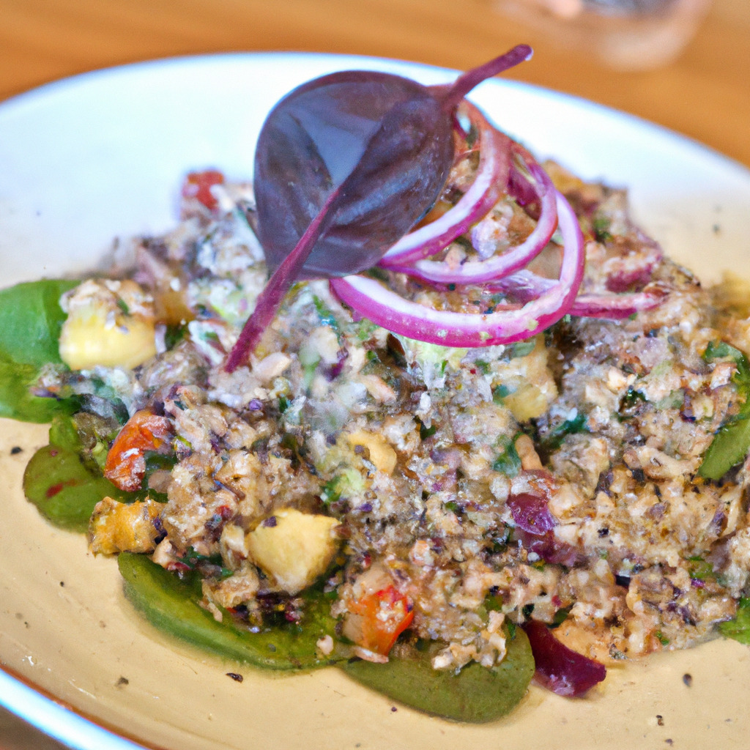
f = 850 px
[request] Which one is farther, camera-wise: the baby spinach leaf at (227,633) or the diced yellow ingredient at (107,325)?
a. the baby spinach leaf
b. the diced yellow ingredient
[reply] b.
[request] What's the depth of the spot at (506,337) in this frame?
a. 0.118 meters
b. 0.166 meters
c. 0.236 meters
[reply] b.
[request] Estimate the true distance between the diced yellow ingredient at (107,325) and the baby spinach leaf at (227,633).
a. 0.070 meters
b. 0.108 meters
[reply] a.
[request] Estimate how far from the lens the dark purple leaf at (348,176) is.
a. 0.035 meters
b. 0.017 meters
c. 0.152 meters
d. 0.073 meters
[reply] c.
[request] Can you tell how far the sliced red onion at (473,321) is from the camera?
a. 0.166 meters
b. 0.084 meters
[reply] a.
